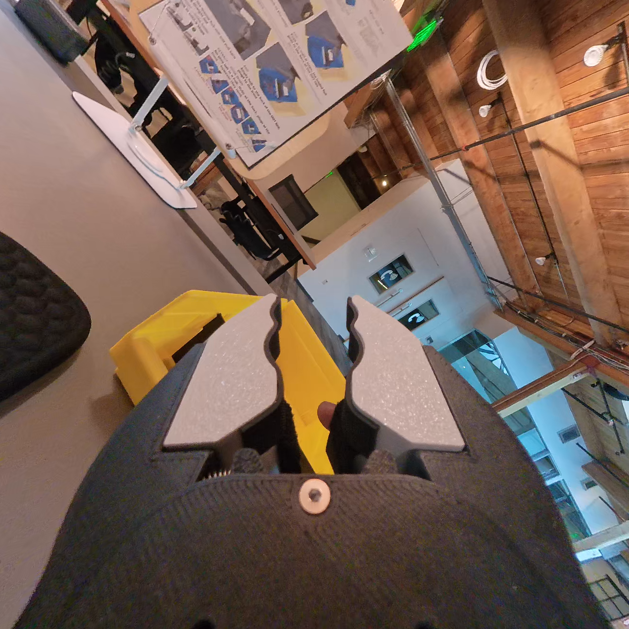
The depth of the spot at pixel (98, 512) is 51 mm.
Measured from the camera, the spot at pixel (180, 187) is 587 mm away.
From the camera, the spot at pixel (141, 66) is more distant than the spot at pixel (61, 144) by 1085 mm.
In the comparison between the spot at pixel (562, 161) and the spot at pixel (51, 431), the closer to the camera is the spot at pixel (51, 431).
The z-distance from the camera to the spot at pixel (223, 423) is 67 mm.
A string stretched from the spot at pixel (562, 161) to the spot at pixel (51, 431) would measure 4033 mm.
